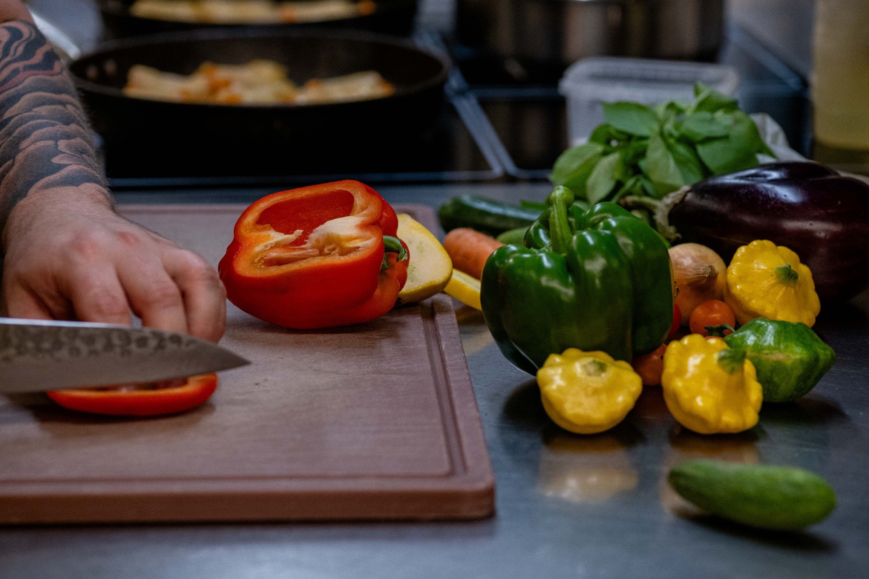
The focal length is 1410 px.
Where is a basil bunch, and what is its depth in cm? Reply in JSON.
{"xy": [660, 148], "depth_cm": 84.3}
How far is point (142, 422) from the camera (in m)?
0.666
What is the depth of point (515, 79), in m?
1.301
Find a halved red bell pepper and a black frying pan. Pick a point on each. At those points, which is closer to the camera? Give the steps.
Halved red bell pepper: pixel (315, 257), depth ≈ 73.3 cm
Black frying pan: pixel (260, 125), depth ≈ 96.6 cm
Comparison: 73.3 < 96.6
Answer: halved red bell pepper
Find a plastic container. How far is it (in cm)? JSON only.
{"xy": [633, 86], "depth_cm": 109.0}
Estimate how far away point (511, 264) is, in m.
0.694
